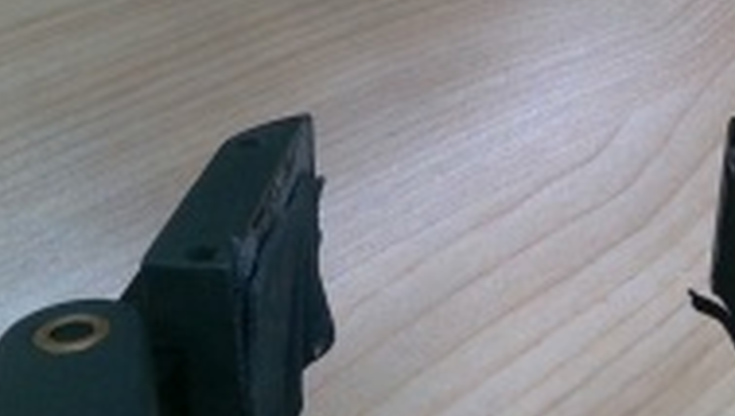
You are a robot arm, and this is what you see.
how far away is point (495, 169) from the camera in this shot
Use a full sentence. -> The distance from the camera to point (495, 169) is 181mm.
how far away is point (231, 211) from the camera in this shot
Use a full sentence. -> The distance from the camera to point (231, 211) is 80mm.
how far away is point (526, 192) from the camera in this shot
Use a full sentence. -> The distance from the camera to point (526, 192) is 180mm.
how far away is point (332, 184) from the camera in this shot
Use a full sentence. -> The distance from the camera to point (332, 184) is 173mm.
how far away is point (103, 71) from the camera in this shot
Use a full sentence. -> The distance from the camera to point (103, 71) is 172mm.
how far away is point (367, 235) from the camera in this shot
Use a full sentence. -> The distance from the camera to point (367, 235) is 170mm.
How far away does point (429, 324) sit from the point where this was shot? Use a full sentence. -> Point (429, 324) lies at roughly 167mm from the camera.
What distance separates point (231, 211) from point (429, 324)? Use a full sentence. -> The direct distance between point (231, 211) and point (429, 324) works out to 93mm.
